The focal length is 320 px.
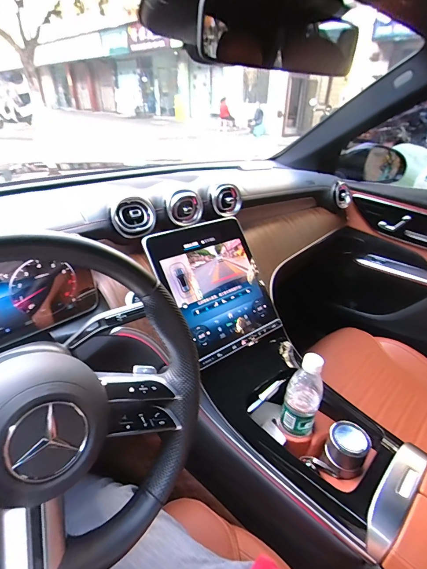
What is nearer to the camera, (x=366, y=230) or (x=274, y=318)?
(x=274, y=318)

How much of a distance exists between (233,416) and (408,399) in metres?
0.82

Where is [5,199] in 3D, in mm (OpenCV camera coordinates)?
(-388, -158, 590)

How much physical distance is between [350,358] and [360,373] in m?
0.06

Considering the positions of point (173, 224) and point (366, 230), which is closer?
point (173, 224)

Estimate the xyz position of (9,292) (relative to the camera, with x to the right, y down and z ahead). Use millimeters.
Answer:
(-306, 12, 473)

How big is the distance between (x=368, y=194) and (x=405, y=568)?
1059 millimetres

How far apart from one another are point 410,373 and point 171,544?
0.94 meters

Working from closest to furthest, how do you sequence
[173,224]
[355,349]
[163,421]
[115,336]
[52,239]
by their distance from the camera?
[52,239] < [163,421] < [115,336] < [173,224] < [355,349]

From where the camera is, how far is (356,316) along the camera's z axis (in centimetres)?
130.9

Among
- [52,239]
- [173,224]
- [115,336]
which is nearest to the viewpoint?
[52,239]

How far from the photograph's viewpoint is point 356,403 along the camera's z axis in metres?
1.17

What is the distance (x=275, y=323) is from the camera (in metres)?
0.72

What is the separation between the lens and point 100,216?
1.917ft

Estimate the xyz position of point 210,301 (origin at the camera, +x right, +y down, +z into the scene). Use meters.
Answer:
(-0.006, 0.035, 0.649)

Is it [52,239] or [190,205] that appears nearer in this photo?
[52,239]

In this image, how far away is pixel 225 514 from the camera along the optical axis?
0.69 metres

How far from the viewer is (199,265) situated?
0.66 metres

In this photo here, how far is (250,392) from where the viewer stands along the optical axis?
2.027ft

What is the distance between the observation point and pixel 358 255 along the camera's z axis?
1.28m

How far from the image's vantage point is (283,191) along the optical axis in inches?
40.70

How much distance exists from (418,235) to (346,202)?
11.44 inches

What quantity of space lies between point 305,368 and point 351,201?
0.76 meters
